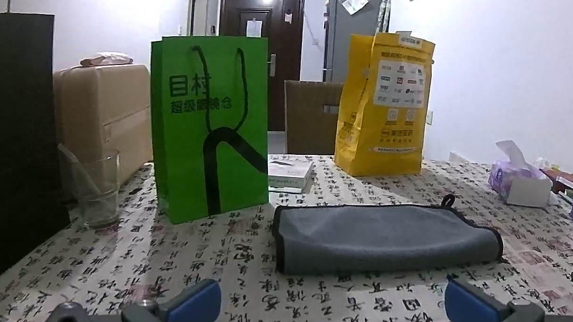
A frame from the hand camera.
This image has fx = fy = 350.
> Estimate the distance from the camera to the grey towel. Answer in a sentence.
Looking through the camera, the grey towel is about 429 mm away.
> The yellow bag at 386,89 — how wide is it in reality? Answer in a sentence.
The breadth of the yellow bag at 386,89 is about 194 mm.
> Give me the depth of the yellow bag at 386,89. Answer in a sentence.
In this image, the depth of the yellow bag at 386,89 is roughly 679 mm.
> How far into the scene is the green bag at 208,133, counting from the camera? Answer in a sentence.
Measured from the camera, the green bag at 208,133 is 483 mm away.
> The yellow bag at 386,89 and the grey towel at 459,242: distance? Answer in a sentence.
As the crow flies, the yellow bag at 386,89 to the grey towel at 459,242 is 375 mm.
